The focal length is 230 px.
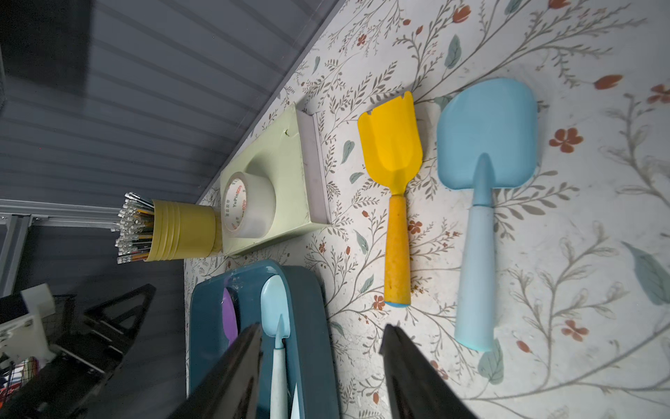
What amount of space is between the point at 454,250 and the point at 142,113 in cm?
61.1

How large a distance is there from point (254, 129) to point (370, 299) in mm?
414

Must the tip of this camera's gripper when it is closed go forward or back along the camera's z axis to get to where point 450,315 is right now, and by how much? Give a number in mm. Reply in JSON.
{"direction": "forward", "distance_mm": 119}

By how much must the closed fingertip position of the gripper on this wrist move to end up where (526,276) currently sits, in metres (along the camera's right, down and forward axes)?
(0.155, 0.000, 0.085)

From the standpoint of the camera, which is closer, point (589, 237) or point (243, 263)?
point (589, 237)

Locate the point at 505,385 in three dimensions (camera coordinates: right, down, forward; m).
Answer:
(0.141, 0.131, 0.182)

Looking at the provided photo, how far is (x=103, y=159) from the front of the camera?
1.840ft

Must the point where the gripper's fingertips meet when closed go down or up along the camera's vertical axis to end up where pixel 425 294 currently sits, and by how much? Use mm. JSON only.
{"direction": "down", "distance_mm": 31}

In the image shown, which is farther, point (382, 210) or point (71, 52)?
point (71, 52)

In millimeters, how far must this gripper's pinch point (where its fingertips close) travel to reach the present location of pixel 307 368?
187

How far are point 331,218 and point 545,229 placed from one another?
0.220m

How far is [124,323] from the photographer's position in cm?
27.8

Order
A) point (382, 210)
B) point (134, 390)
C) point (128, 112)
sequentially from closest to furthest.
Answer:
point (382, 210) → point (128, 112) → point (134, 390)

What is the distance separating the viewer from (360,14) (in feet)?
1.088

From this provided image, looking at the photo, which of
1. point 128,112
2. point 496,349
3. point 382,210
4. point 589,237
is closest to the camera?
point 589,237

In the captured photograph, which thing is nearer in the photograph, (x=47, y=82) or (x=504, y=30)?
(x=504, y=30)

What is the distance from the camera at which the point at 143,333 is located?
655 mm

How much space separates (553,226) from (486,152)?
0.071 m

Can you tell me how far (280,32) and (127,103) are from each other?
328mm

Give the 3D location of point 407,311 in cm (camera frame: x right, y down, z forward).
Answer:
(8.5, 10.2, 24.2)

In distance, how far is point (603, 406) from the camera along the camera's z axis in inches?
5.84

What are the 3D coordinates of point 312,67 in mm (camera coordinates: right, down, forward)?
(-21, -218, 399)

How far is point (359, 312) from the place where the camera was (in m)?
0.283

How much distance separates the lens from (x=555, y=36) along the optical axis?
18.3cm

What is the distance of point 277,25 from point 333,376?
0.509 m

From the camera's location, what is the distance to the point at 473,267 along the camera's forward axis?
0.187 metres

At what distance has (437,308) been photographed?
8.74 inches
